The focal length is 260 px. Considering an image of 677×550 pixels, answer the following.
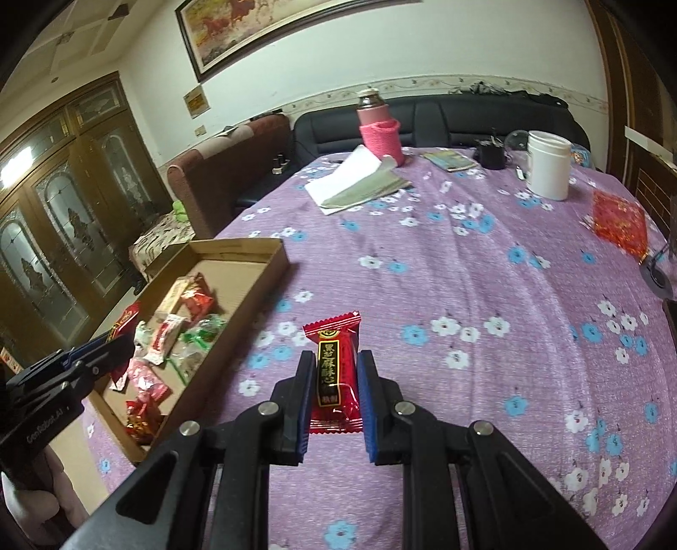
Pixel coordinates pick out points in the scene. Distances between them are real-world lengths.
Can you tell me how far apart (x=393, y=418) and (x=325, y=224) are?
35.1cm

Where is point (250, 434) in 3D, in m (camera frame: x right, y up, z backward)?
(-0.025, -0.043, -0.066)

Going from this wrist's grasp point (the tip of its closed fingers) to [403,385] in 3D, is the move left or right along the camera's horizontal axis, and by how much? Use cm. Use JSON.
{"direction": "right", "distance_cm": 5.4}

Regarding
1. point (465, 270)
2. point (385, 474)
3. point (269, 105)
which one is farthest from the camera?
point (269, 105)

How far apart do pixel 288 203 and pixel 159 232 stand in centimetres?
221.7

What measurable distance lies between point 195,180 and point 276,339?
1280mm

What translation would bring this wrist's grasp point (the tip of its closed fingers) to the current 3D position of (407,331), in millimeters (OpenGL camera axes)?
(64, 1, -96)

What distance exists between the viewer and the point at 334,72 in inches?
50.42

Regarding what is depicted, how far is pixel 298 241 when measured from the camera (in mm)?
385

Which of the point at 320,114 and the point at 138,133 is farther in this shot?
the point at 138,133

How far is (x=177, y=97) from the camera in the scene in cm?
171.0

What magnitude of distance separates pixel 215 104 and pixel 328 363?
256.3 cm

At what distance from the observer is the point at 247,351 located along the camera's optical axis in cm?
25.6

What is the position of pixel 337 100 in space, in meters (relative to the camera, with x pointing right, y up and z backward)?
(0.020, 1.311, -1.436)

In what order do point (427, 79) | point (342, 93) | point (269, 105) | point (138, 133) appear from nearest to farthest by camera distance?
point (427, 79) → point (342, 93) → point (269, 105) → point (138, 133)

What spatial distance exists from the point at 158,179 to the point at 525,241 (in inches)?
142.33

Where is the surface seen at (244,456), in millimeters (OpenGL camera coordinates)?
(-24, -45, -57)

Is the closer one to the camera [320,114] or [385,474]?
[385,474]

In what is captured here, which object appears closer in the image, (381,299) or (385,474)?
(385,474)

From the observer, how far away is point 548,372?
0.498ft

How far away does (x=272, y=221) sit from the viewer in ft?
1.48

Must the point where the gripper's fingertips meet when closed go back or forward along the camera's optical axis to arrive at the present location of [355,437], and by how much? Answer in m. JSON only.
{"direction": "forward", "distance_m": 0.040}

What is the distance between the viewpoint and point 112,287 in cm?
222.1

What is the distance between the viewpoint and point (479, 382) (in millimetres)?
171

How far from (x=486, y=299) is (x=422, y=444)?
206 mm

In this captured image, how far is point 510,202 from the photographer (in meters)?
0.32

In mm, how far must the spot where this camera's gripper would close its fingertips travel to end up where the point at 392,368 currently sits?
92
